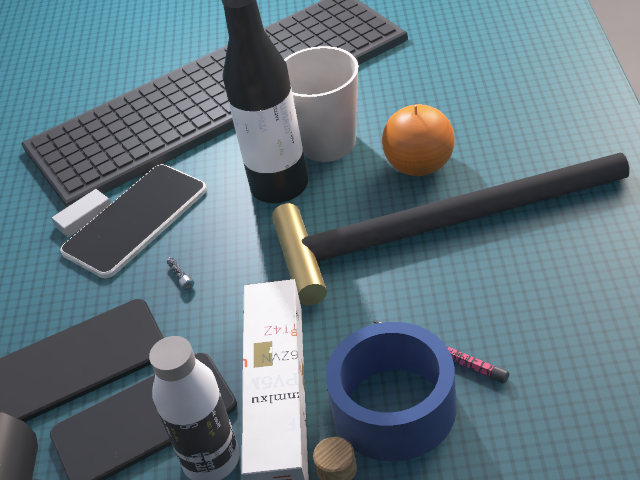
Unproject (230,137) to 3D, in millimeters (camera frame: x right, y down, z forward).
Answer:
(-96, -110, 1062)

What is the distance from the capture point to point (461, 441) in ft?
2.48

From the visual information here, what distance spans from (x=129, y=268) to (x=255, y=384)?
0.23 m

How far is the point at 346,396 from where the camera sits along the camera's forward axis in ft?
2.44

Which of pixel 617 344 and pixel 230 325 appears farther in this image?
pixel 230 325

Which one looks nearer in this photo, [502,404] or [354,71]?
[502,404]

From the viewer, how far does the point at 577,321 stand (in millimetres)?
824

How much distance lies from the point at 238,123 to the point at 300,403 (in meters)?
0.29

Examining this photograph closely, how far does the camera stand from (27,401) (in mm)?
831

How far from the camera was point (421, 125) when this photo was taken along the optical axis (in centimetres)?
93.4

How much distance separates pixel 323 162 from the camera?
101.3cm

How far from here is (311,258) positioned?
885 mm

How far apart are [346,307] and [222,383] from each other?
0.429 feet

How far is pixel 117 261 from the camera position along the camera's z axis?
0.94m

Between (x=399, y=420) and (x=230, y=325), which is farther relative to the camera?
(x=230, y=325)

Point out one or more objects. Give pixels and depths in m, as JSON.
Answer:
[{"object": "keyboard", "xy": [187, 104], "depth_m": 1.086}, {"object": "bottle", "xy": [192, 411], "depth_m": 0.697}]

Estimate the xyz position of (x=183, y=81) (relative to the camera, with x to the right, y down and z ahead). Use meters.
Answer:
(-0.155, -0.180, 1.119)

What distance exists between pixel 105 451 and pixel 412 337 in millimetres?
260
